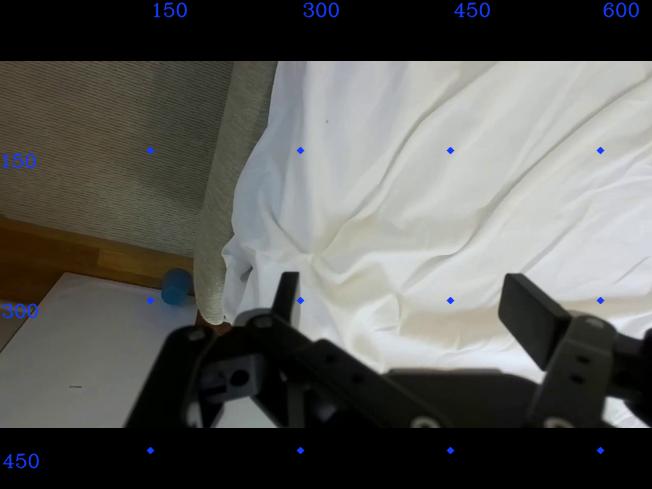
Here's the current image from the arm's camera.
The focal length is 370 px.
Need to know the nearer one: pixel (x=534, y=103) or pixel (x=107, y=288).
Pixel (x=534, y=103).

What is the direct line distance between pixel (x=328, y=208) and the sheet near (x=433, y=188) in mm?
86 mm.

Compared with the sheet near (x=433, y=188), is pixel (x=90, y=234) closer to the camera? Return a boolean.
False

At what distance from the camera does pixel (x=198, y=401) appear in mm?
88 mm.

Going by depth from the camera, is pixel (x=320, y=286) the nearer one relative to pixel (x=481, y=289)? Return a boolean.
True

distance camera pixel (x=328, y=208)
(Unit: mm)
293 mm.

